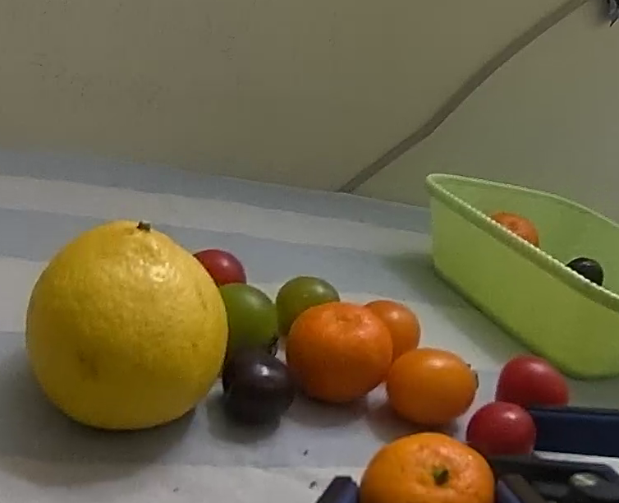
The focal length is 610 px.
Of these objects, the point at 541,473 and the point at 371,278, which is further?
the point at 371,278

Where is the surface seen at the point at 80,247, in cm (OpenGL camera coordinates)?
(-6.8, 0.3, -17.4)

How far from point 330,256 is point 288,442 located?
6.81 inches

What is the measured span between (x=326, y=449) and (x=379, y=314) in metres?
0.07

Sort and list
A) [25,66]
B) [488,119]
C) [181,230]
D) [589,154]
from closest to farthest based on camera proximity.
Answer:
[181,230]
[25,66]
[488,119]
[589,154]

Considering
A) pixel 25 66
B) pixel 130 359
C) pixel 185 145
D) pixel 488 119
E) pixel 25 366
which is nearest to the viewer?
pixel 130 359

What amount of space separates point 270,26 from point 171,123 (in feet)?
0.33

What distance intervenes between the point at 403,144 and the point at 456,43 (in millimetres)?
97

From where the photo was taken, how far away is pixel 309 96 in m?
0.47

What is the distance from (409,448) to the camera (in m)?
0.15

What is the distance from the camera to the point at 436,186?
1.161ft

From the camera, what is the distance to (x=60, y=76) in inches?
16.05

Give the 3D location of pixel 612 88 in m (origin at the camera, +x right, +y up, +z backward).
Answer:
(0.286, 0.171, -0.538)

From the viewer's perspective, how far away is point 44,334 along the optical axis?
16.5 centimetres

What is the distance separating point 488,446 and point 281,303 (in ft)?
0.34

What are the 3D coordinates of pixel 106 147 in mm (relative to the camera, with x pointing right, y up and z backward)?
(-154, 81, -442)

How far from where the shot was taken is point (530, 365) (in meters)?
0.23

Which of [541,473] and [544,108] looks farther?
[544,108]

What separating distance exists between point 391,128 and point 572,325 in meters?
0.27

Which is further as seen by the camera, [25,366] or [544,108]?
[544,108]

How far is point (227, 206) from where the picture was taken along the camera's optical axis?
0.40 metres

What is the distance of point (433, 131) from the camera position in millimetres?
513

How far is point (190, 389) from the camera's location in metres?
0.18
